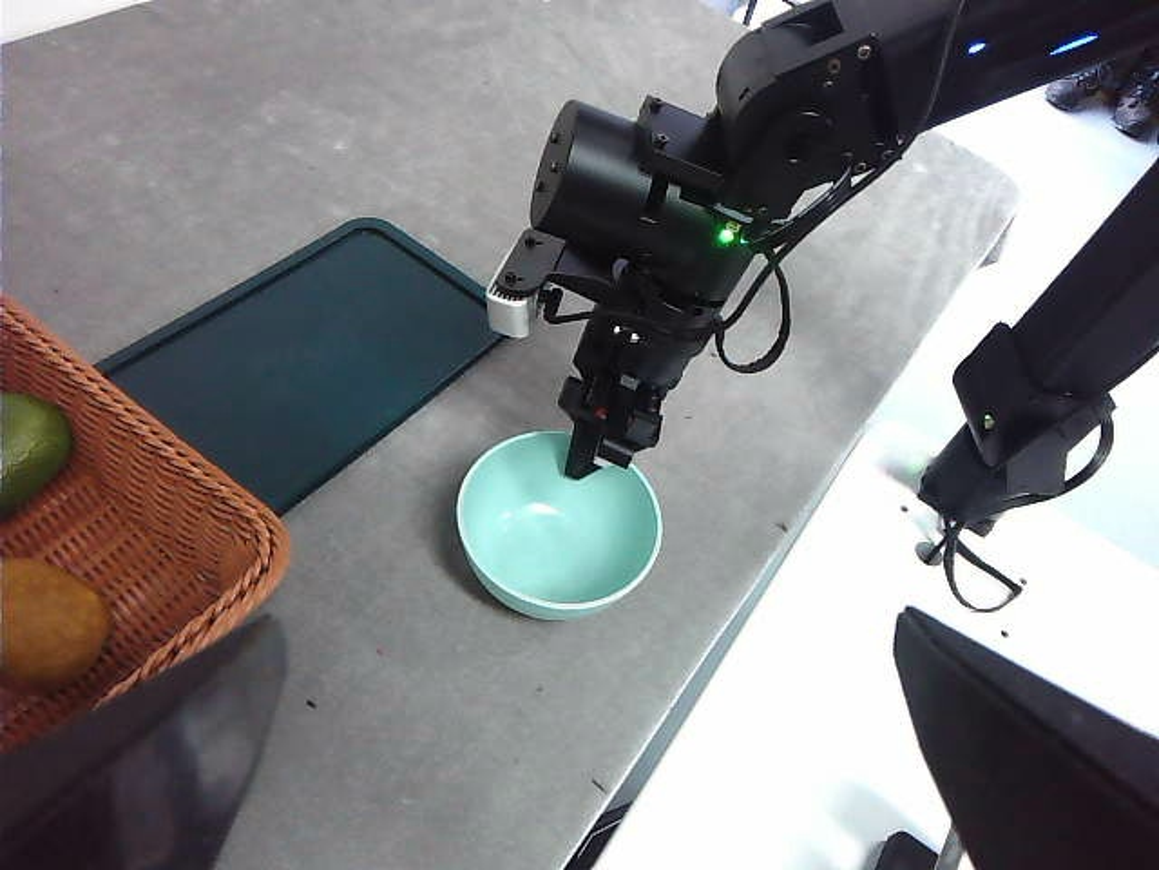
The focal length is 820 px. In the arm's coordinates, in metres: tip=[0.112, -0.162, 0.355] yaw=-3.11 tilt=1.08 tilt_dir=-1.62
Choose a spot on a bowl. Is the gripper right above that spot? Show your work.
Bowl: pixel (556, 546)
Where the gripper would land: below the picture
Offset right in the picture ≈ 0.025 m
Offset up in the picture ≈ 0.230 m
Picture right, in the arm's axes = (cos(yaw), sin(yaw)) = (cos(-3.11), sin(-3.11)) = (-1.000, -0.032)
Picture up, in the arm's axes = (-sin(yaw), cos(yaw)) = (0.032, -1.000)
Move = offset right · picture right + offset up · picture up = 0.025 · (-1.000, -0.032) + 0.230 · (0.032, -1.000) = (-0.018, -0.231) m
Target = tip + move = (0.112, -0.162) + (-0.018, -0.231) = (0.094, -0.393) m
Distance to move = √((-0.018)² + (-0.231)²) = 0.232 m
Lined up (within 0.02 m)? 0.232 ≥ 0.02, so no
